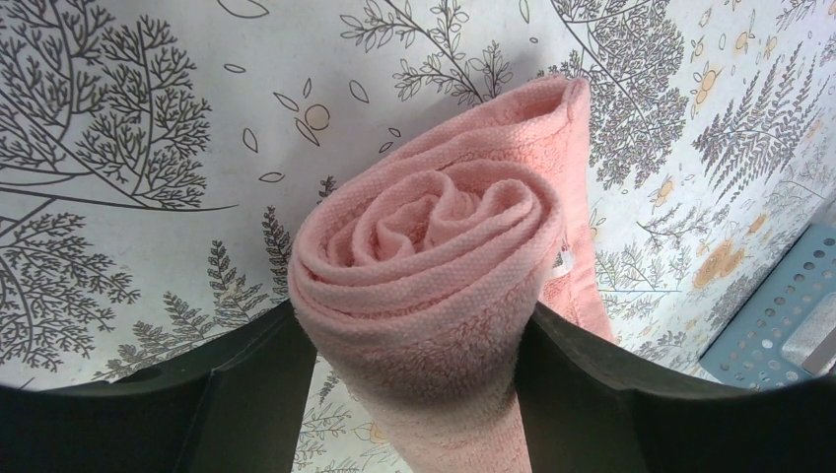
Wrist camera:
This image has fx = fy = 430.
The horizontal offset in the image from the tool tip to the pink towel @ (416,327) is 0.2 cm right.
